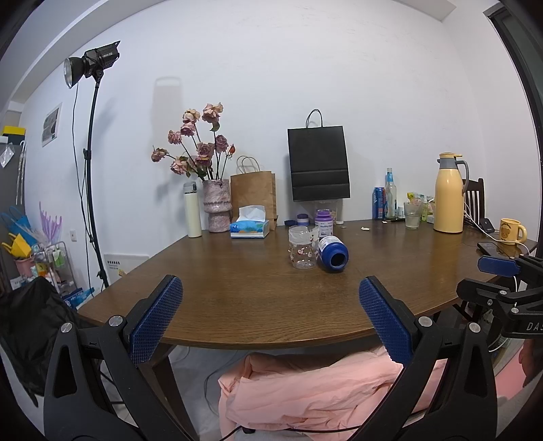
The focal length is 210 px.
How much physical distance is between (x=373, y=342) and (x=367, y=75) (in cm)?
125.2

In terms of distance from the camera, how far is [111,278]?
1.104 metres

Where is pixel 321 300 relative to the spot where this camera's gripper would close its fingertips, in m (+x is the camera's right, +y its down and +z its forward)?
(0.089, 0.110, 0.199)

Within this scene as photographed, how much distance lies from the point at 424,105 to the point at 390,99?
0.906 ft

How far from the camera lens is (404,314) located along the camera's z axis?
6.8 cm

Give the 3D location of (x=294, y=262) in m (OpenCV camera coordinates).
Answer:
(0.057, 0.108, 0.472)

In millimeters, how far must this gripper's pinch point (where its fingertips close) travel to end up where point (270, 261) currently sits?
412

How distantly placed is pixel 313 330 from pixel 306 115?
3.177 feet

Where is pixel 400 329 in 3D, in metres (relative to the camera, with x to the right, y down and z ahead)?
(0.051, 0.044, 0.061)

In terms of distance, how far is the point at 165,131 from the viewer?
96.7 cm

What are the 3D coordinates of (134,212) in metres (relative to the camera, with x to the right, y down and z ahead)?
(-0.790, -0.022, 1.032)

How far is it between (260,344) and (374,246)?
0.487 metres

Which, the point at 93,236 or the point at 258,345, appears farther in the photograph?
the point at 93,236

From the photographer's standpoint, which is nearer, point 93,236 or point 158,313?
point 158,313

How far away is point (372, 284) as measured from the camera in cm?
9.6

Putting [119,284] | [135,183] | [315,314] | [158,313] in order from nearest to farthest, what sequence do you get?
[158,313] → [315,314] → [119,284] → [135,183]

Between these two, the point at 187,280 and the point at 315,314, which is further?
the point at 187,280

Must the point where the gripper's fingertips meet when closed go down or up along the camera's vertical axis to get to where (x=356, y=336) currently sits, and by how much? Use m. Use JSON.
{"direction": "down", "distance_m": 0.130}

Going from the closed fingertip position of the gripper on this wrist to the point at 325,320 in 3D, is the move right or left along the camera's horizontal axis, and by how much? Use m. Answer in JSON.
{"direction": "right", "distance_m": 0.082}

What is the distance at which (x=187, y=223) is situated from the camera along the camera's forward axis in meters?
0.852

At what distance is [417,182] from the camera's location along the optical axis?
98.1 cm

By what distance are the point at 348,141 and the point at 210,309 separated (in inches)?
38.42

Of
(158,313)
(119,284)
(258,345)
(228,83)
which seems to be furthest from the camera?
(228,83)

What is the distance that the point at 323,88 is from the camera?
92.3 centimetres

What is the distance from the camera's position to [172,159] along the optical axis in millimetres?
990

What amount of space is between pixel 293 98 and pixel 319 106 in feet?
0.460

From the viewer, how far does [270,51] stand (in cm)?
89.2
